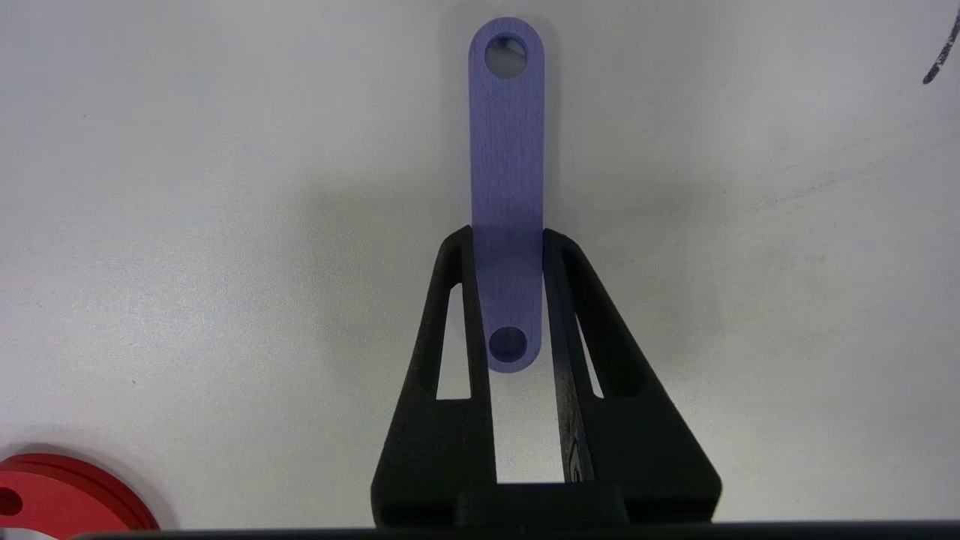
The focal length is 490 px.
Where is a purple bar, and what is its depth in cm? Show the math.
Pixel: (505, 98)
Edges: (472, 195), (543, 195)
Apparent size = 543 - 472 = 71 px
True size: about 1.7 cm
Depth = focal length * true size / apparent size = 490 * 1.7 / 71 = 11.7 cm
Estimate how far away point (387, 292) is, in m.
0.135
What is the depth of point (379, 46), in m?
0.121
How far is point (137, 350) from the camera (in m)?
0.139
